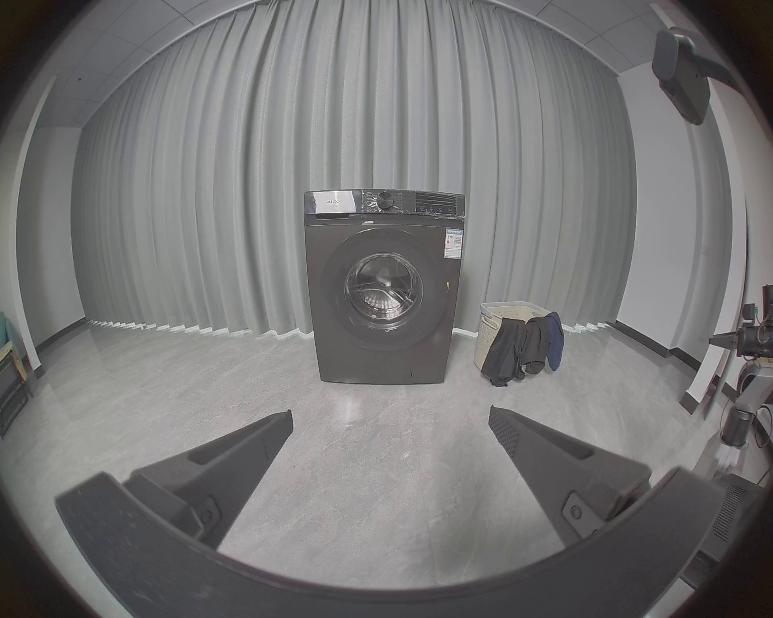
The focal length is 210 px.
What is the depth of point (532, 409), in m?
0.776
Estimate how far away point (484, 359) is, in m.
1.022
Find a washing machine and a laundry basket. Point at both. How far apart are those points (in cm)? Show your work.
Washing machine: at (382, 250), depth ≈ 74.2 cm
Laundry basket: at (516, 310), depth ≈ 113.0 cm
Difference in the image plane ≈ 82.1 cm
Depth difference = 113.0 − 74.2 = 38.8 cm
Total distance = √(difference in the image plane² + depth difference²) = √(82.1² + 38.8²) = 90.8 cm
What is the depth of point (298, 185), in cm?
110.9
